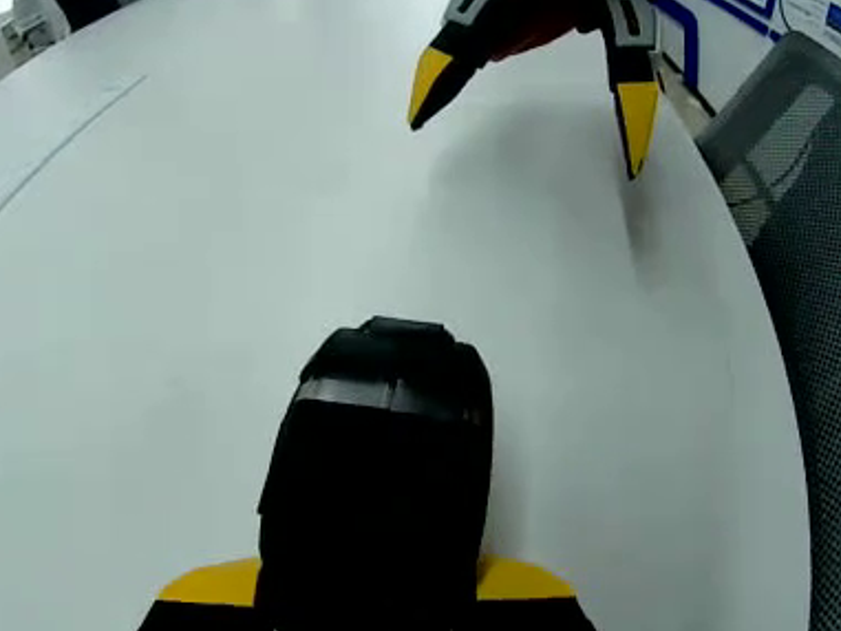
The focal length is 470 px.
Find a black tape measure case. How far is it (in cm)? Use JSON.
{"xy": [380, 464], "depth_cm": 7.9}
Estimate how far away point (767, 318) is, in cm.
20.5
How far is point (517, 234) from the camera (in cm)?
24.0
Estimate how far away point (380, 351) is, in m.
0.09
